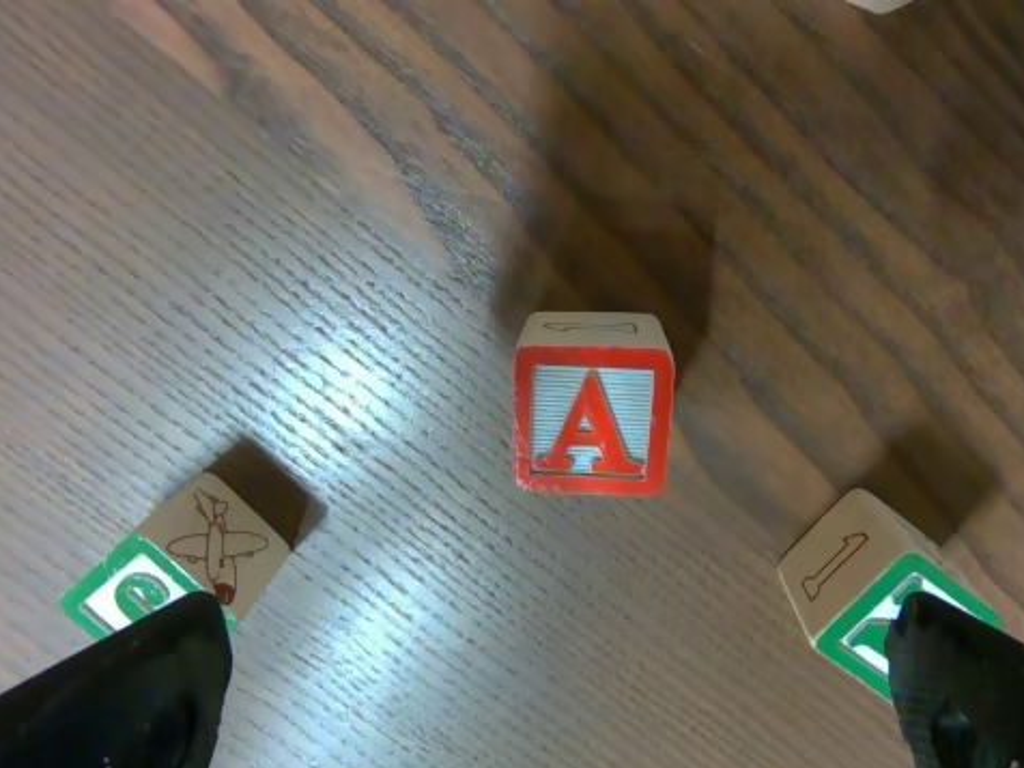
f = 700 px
### Does the block near (592, 358) stretch wider than 12 mm? Reply YES or NO.
YES

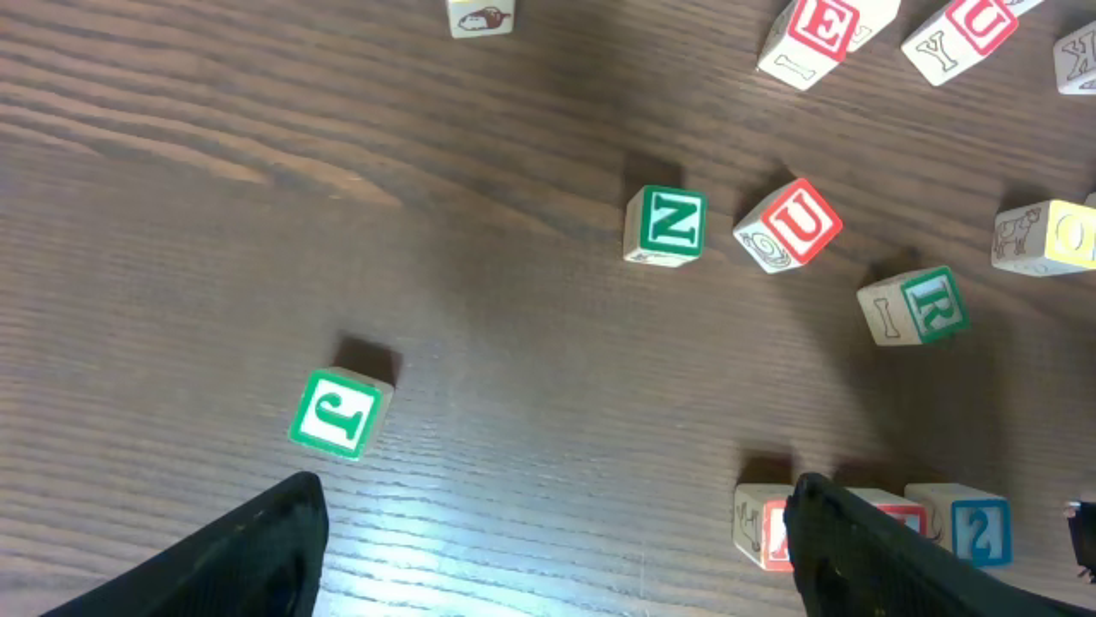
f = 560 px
### Does the cube near (345, 401) stretch wider than 70 mm? Reply YES or NO.
NO

